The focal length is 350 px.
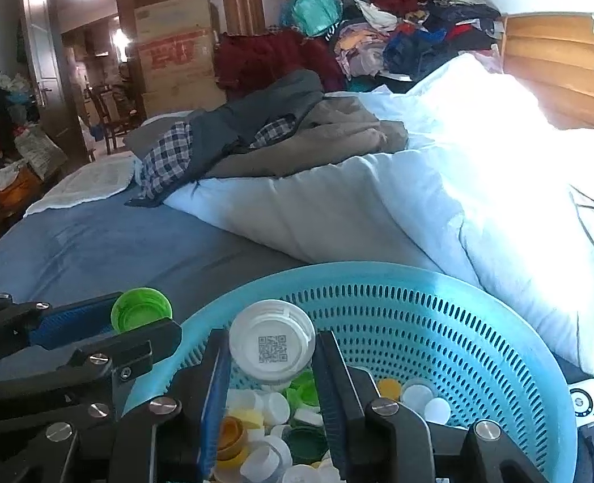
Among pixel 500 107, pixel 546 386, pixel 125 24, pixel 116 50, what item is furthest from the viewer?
pixel 116 50

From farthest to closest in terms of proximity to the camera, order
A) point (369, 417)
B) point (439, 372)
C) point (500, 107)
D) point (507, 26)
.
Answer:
point (507, 26)
point (500, 107)
point (439, 372)
point (369, 417)

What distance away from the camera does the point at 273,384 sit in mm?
111

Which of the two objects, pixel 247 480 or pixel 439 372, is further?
pixel 439 372

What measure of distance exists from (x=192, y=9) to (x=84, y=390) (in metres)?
1.934

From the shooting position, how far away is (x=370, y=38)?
1.532 m

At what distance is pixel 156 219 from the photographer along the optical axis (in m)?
0.786

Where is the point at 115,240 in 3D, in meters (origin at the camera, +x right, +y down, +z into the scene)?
(-0.402, -0.004, 0.702)

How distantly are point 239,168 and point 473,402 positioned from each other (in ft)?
2.352

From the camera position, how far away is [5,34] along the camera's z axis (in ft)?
4.871

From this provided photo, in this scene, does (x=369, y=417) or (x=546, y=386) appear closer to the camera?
(x=369, y=417)

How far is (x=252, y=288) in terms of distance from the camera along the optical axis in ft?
1.186

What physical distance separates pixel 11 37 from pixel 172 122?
207.4 centimetres

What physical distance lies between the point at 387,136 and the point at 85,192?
37.21 inches

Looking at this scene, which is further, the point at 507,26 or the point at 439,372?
the point at 507,26

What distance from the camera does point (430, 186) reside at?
541 millimetres

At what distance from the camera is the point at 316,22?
5.176ft

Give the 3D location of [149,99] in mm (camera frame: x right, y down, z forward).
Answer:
(-755, -750, 1598)

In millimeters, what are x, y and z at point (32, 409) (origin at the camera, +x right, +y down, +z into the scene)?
(-77, 50, 72)

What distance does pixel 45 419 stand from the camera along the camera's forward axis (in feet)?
0.227

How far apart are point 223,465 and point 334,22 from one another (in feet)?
6.314

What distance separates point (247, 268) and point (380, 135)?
20.84 inches

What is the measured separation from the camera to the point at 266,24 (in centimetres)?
182.9
